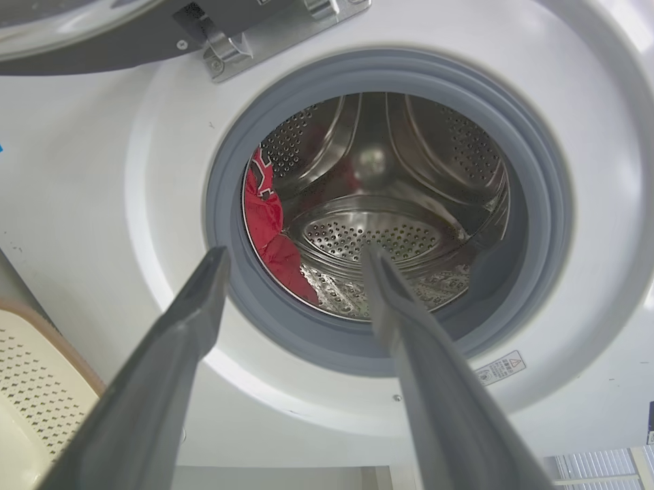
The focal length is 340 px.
the point at 161,227 depth from viewpoint:
14.3 inches
how much farther the clothes at 266,224 is than the point at 282,318:
4.3 inches
distance camera to the point at 70,349:
13.7 inches
further back: the point at 93,52 or the point at 548,284:
the point at 548,284
